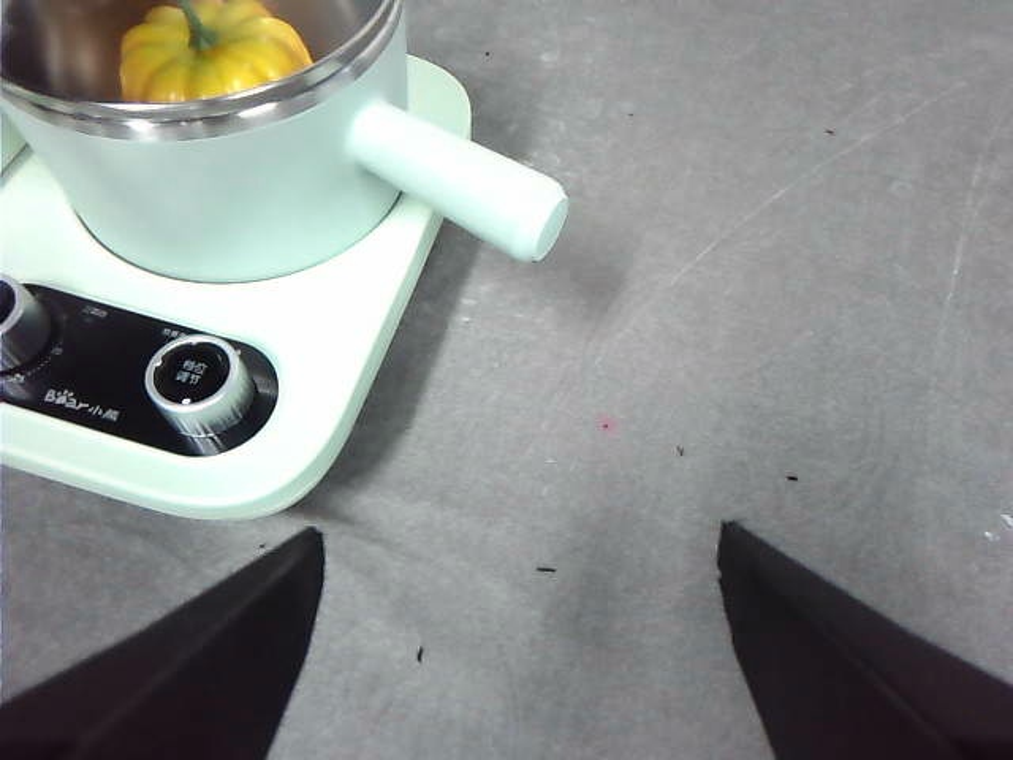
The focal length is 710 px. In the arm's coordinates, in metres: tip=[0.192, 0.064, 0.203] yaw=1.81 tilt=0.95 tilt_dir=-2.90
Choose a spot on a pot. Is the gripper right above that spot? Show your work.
Pot: at (255, 182)
Where the gripper would land: (515, 715)
Gap right in the picture ~ -0.096 m
Gap up in the picture ~ 0.157 m
Picture right, in the arm's axes = (cos(yaw), sin(yaw)) = (cos(1.81), sin(1.81)) = (-0.237, 0.972)
Picture up, in the arm's axes = (-sin(yaw), cos(yaw)) = (-0.972, -0.237)
Move = gap right * picture right + gap up * picture up = -0.096 * (-0.237, 0.972) + 0.157 * (-0.972, -0.237) = (-0.130, -0.131) m
New position = tip + move = (0.192, 0.064) + (-0.130, -0.131) = (0.062, -0.067) m
Length of the move = sqrt((-0.130)**2 + (-0.131)**2) = 0.185 m
Lined up (within 0.02 m)? 0.185 >= 0.02, so no
